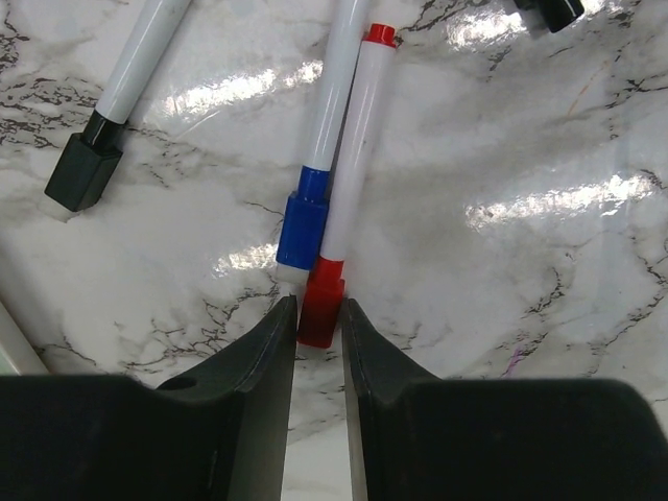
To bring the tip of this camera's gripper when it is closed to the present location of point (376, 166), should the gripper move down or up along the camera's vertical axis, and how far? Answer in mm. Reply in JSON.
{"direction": "up", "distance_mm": 48}

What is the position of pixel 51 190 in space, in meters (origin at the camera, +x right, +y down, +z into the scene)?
(-0.093, -0.021, 0.131)

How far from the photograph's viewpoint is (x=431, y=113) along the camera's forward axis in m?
0.127

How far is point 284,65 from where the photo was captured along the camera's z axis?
0.411 ft

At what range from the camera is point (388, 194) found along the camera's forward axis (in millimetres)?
138

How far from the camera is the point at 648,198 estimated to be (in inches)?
5.20

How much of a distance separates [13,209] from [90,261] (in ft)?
0.106

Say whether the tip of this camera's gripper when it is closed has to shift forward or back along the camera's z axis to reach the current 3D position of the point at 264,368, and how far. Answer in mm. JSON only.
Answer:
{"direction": "back", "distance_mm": 67}

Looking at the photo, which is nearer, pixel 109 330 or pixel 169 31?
pixel 169 31

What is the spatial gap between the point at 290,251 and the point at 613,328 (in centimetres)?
12.2

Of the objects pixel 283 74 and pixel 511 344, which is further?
pixel 511 344

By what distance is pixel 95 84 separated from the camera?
5.17 inches

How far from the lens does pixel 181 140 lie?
0.136 m

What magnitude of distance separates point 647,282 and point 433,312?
7.5cm

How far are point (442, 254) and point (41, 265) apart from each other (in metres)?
0.152

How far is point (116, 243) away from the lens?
0.151m

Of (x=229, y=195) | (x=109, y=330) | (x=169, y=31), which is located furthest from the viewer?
(x=109, y=330)

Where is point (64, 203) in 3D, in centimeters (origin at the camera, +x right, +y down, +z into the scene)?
(-8.9, -1.7, 13.2)

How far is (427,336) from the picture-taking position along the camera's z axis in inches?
6.15

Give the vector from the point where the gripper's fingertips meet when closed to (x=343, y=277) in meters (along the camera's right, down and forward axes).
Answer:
(0.009, -0.011, 0.001)

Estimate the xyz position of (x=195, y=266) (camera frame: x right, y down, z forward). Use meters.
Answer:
(-0.053, 0.004, 0.152)

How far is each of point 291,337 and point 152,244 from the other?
6.8cm

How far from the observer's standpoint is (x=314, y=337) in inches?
5.70

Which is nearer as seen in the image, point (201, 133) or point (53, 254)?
point (201, 133)

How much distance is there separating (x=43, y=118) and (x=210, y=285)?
7.9 centimetres

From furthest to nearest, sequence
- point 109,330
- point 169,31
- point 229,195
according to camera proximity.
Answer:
point 109,330 → point 229,195 → point 169,31

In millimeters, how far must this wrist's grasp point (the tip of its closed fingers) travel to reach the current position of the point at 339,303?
10
